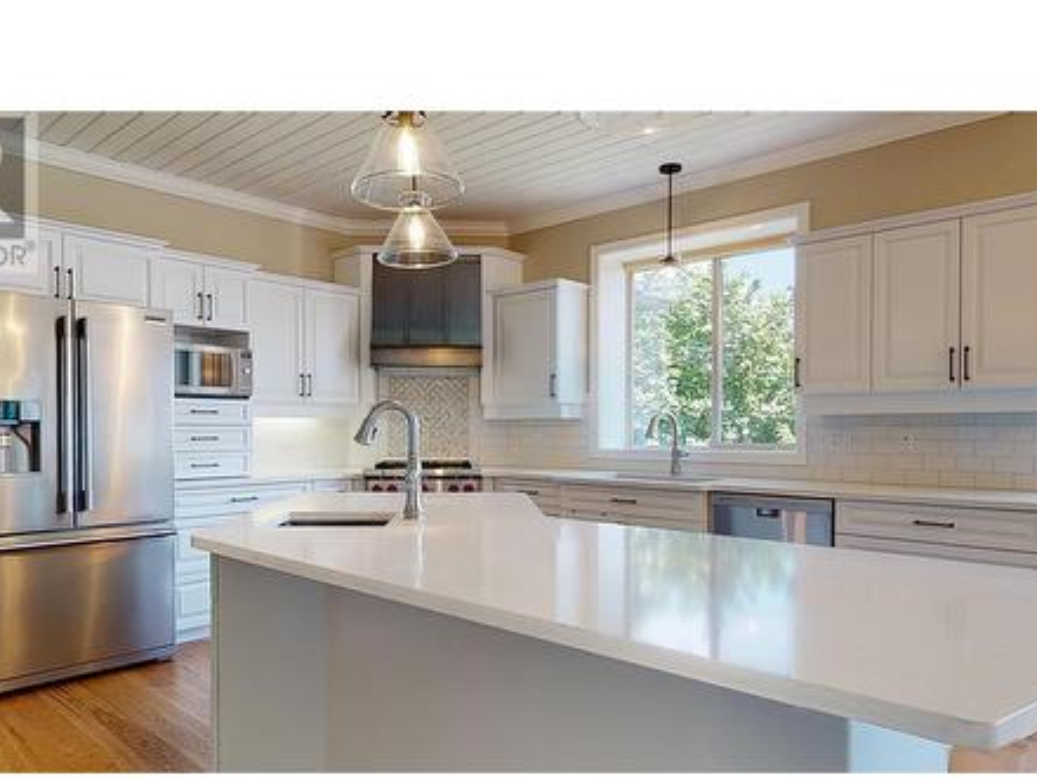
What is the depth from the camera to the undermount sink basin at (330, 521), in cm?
255.5
